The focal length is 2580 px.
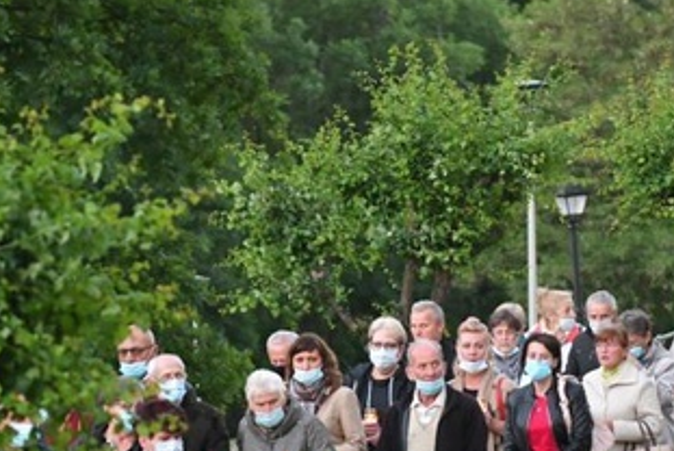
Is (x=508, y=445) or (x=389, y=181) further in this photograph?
(x=389, y=181)

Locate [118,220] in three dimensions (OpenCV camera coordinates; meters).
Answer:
(-0.74, -0.02, 8.71)

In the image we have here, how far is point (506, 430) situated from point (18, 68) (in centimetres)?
1080

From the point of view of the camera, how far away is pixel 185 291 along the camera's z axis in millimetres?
29606

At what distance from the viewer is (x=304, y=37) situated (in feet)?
211

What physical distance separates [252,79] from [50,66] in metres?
4.33

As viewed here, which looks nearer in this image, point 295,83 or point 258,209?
point 258,209

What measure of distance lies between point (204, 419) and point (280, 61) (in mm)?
46443

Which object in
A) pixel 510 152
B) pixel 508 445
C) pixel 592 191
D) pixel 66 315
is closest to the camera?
pixel 66 315

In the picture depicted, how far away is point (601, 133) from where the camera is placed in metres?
59.2

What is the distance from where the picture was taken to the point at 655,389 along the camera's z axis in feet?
57.9

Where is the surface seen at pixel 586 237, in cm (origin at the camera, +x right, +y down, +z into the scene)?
(554, 26, 5725)

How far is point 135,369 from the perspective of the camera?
16.0 m

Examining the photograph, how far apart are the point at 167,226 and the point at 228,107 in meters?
21.3

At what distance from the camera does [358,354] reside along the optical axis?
5914cm

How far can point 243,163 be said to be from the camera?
30.3 metres

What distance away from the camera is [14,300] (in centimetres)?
856

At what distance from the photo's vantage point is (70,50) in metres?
26.4

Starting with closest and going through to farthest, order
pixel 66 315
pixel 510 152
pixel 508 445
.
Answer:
pixel 66 315
pixel 508 445
pixel 510 152

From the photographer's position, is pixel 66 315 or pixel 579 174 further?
pixel 579 174

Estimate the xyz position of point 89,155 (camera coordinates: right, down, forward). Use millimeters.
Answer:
(-830, -236, 8732)

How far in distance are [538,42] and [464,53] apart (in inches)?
101

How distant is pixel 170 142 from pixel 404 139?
303 cm
